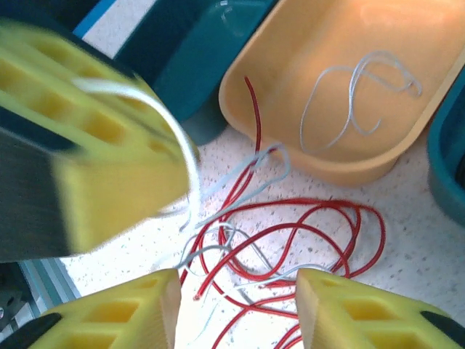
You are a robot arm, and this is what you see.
| the orange tub at column 306, row 36 side-to-side offset | right 8 centimetres |
